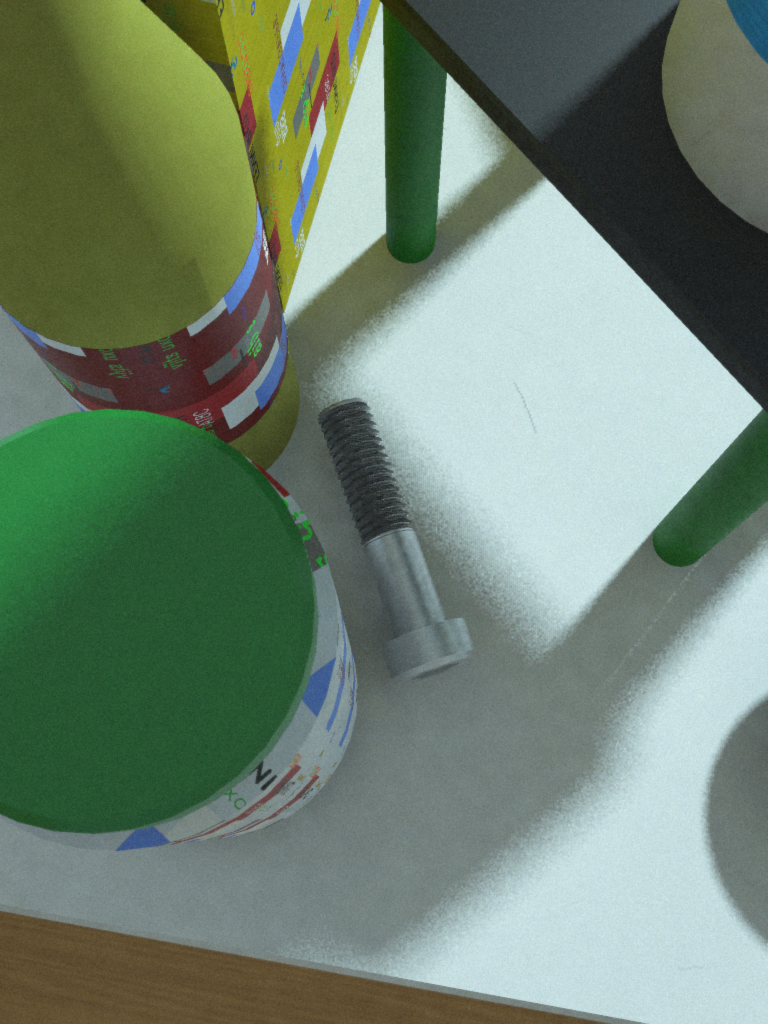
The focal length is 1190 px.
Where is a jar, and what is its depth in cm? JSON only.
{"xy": [160, 637], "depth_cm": 19.6}
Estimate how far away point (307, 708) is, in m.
0.210
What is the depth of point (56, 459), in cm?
20.4
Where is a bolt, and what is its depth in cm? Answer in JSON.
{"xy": [392, 550], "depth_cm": 32.7}
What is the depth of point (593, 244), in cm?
37.2
